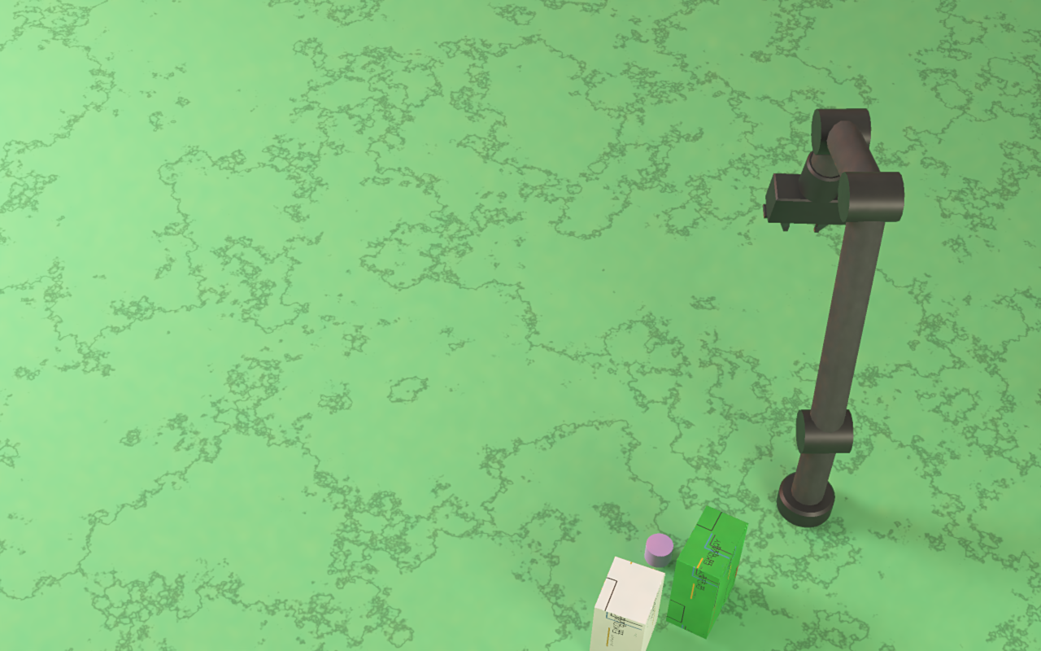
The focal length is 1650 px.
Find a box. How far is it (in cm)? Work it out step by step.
Pixel: (626, 608)
Endpoints: (596, 602), (657, 613)
Span in pixels = sqrt((657 - 596)**2 + (613 - 602)**2) = 62 px
True span ~ 7.9 cm
Depth = focal length * true span / span in pixels = 1650 * 7.9 / 62 = 210.2 cm
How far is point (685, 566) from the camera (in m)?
2.091
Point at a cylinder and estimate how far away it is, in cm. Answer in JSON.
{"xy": [659, 550], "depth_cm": 224.2}
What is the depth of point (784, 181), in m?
2.243
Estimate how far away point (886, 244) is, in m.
2.669
